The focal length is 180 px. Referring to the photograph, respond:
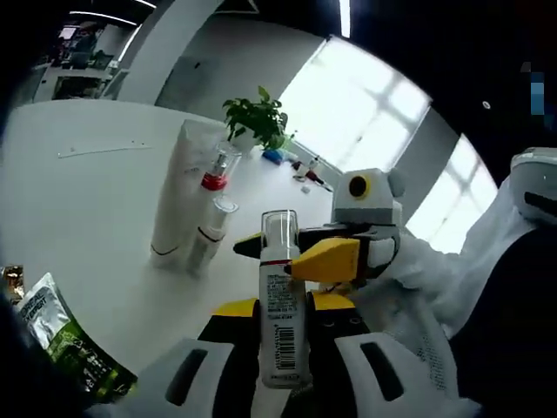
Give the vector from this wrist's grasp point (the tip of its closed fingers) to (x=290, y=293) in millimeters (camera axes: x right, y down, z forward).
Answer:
(7, -2, -27)

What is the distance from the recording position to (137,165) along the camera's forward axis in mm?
323

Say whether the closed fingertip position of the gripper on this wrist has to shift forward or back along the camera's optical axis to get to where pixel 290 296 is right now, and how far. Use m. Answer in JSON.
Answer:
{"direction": "back", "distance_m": 0.028}

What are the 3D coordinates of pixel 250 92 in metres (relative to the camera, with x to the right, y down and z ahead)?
(-0.467, -1.714, 2.301)

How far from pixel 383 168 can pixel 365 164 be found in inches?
10.60

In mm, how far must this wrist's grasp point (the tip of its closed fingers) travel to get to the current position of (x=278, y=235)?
33

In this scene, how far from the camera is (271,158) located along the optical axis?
3.824ft

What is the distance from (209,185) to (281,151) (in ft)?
3.65

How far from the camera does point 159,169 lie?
368mm

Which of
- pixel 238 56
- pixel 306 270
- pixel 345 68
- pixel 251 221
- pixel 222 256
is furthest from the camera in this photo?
pixel 238 56

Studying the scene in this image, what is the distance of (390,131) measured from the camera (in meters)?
2.02

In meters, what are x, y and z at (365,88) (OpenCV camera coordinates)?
(1.161, -1.667, 1.948)

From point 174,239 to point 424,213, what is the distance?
9.520 feet

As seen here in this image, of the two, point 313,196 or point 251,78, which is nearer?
point 313,196

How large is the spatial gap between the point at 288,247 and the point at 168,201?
0.12m

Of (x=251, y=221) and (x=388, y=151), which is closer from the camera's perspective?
(x=251, y=221)

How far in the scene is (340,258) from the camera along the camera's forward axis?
0.343ft

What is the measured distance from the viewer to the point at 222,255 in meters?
0.29

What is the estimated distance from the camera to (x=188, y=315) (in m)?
0.17

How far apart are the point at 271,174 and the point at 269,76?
7.214 feet

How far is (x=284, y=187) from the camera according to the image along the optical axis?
81.8 cm

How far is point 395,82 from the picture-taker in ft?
5.81

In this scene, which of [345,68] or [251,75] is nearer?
[345,68]

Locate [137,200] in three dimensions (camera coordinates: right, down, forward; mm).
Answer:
(-256, -15, 254)

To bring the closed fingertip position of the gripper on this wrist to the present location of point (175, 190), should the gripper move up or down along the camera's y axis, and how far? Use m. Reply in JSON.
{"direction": "up", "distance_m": 0.067}

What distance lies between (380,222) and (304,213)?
516 millimetres

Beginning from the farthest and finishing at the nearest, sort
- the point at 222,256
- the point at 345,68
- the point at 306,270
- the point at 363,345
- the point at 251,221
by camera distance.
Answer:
the point at 345,68, the point at 251,221, the point at 222,256, the point at 306,270, the point at 363,345
